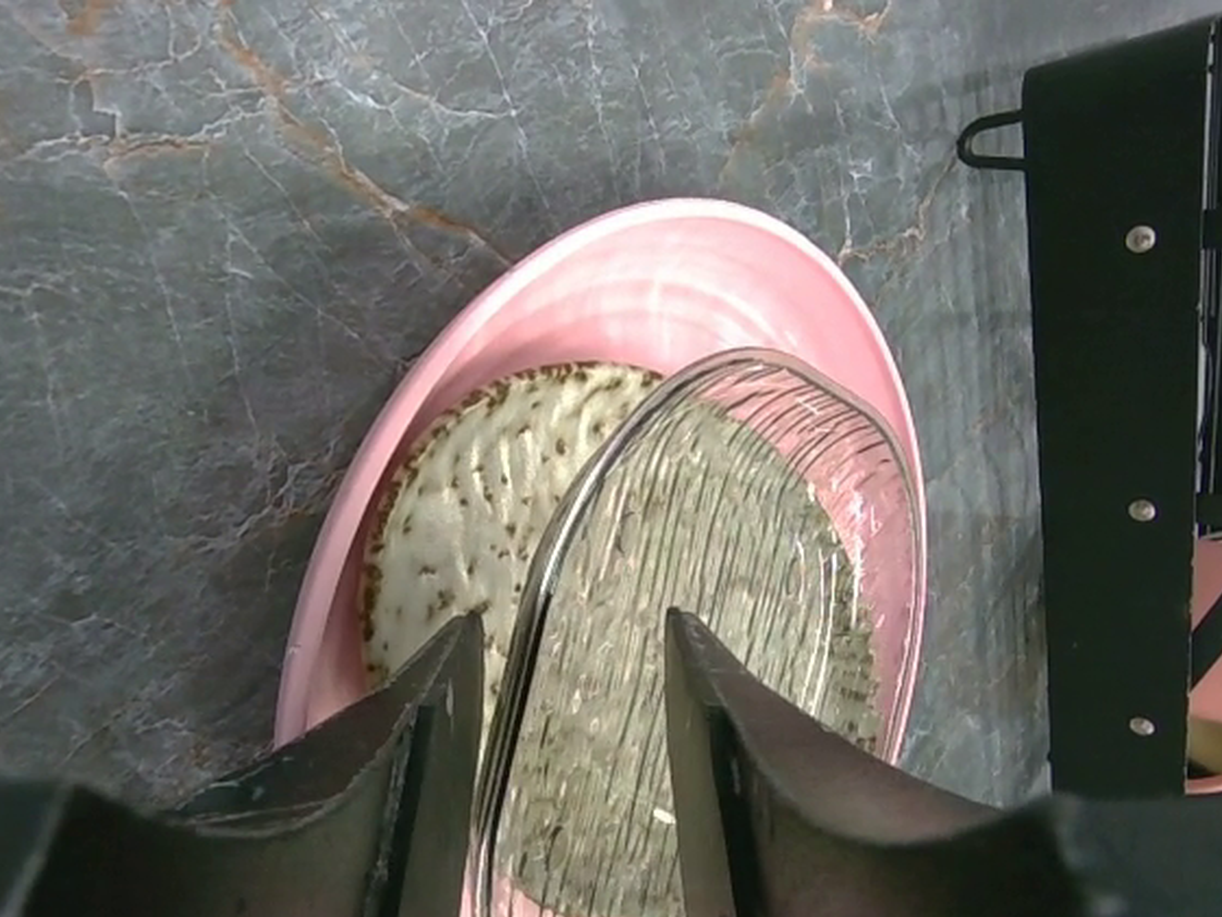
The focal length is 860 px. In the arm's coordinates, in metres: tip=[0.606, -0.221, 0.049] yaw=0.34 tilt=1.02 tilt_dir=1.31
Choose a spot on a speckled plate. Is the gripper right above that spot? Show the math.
Speckled plate: pixel (449, 512)
Where the gripper would land: (535, 623)
Error right in the image ≈ -0.013 m
Error up in the image ≈ 0.020 m
Image right, in the arm's axes = (cos(yaw), sin(yaw)) = (cos(0.34), sin(0.34)) = (0.943, 0.333)
Image up, in the arm's axes = (-sin(yaw), cos(yaw)) = (-0.333, 0.943)
Move = error right * image right + error up * image up = -0.013 * (0.943, 0.333) + 0.020 * (-0.333, 0.943) = (-0.019, 0.015) m
Goal = tip + move = (0.606, -0.221) + (-0.019, 0.015) = (0.587, -0.206) m
Distance to move = sqrt((-0.019)^2 + 0.015^2) = 0.024 m
Lined up (within 0.02 m)? 0.024 >= 0.02, so no
